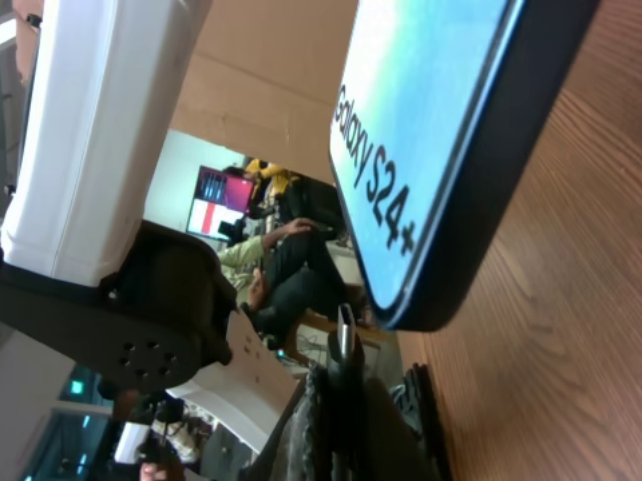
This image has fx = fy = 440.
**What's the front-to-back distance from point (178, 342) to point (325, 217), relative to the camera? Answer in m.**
3.214 m.

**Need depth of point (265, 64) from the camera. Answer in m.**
0.699 m.

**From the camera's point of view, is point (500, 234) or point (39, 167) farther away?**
Point (500, 234).

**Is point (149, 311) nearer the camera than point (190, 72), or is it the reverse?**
Point (149, 311).

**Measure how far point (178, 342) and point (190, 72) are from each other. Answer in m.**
0.567 m.

